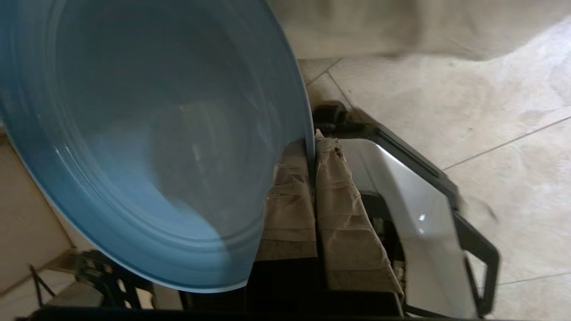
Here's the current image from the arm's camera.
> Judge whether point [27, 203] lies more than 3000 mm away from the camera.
No
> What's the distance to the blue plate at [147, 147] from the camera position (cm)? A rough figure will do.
19 cm
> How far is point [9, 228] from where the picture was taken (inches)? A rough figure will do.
54 in
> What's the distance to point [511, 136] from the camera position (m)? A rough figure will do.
0.56 m
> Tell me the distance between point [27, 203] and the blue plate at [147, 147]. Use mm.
1757 mm
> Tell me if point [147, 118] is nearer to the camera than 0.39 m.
Yes
